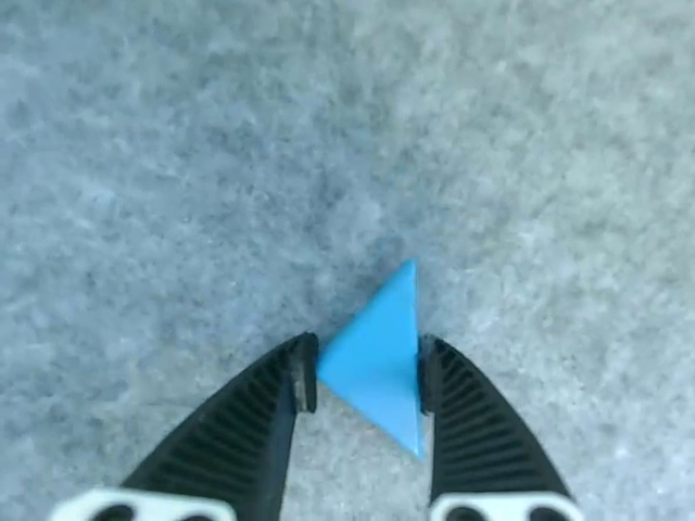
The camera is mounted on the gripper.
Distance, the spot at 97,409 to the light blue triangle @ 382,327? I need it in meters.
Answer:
My estimate is 0.082 meters.
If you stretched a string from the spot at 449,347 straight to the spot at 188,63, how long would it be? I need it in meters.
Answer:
Roughly 0.093 meters in a straight line.
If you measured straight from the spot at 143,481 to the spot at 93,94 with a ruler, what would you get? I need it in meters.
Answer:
Roughly 0.088 meters.
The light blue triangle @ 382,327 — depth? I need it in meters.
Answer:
I'd say 0.122 meters.
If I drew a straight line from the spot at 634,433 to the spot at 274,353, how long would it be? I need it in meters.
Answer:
About 0.108 meters, straight-line.
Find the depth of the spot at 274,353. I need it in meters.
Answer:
Roughly 0.115 meters.
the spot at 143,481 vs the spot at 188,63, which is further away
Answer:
The more distant is the spot at 188,63.
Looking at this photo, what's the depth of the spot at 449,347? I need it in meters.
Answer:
Depth: 0.119 meters.
